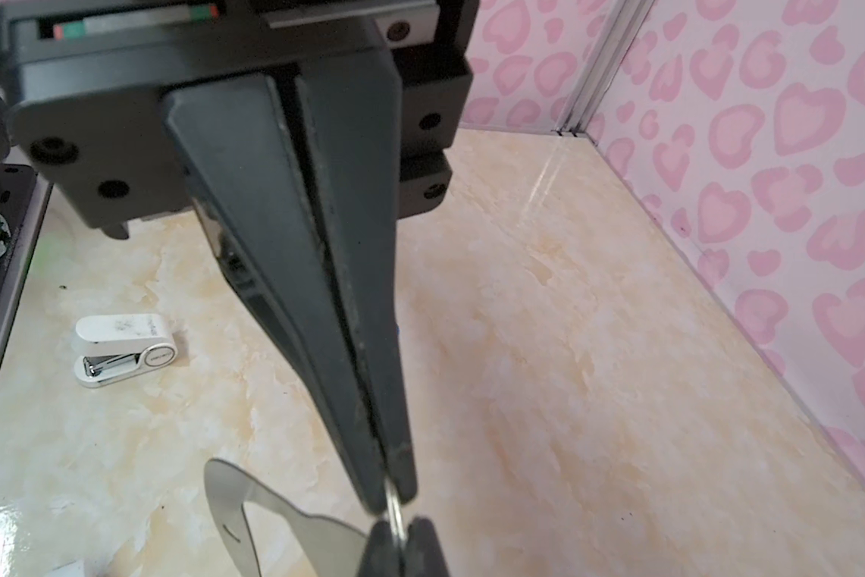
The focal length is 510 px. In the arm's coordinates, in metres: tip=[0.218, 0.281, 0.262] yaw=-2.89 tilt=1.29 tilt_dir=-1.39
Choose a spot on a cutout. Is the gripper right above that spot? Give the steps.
Cutout: pixel (289, 576)
Going straight down, the gripper lands: below the picture
Gap right in the picture ≈ -0.007 m
Gap up in the picture ≈ 0.069 m
Picture right, in the arm's axes = (cos(yaw), sin(yaw)) = (cos(-2.89), sin(-2.89)) = (-0.969, -0.249)
Picture up, in the arm's axes = (-sin(yaw), cos(yaw)) = (0.249, -0.969)
Move = gap right × picture right + gap up × picture up = -0.007 × (-0.969, -0.249) + 0.069 × (0.249, -0.969) = (0.024, -0.065) m
New position = tip + move = (0.218, 0.281) + (0.024, -0.065) = (0.242, 0.216) m
Length of the move = √(0.024² + (-0.065)²) = 0.069 m
Lined up (within 0.02 m)? 0.069 ≥ 0.02, so no
